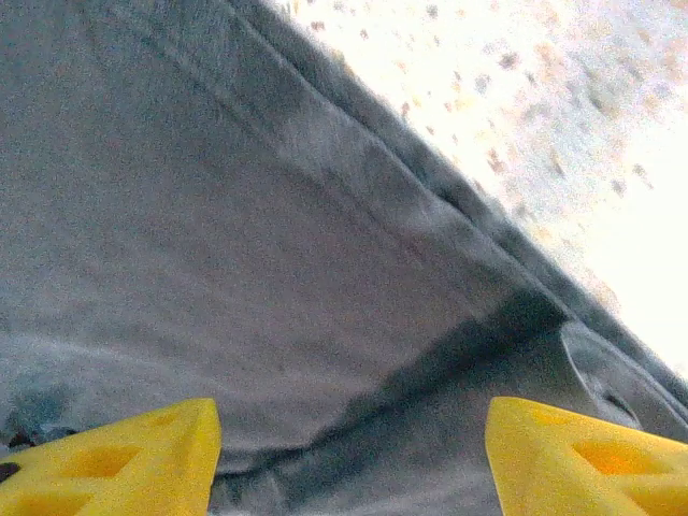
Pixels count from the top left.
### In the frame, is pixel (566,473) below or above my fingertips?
Below

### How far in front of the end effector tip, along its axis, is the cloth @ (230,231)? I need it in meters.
0.067 m

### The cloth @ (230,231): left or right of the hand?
Left

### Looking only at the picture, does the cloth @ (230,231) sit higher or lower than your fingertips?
Higher

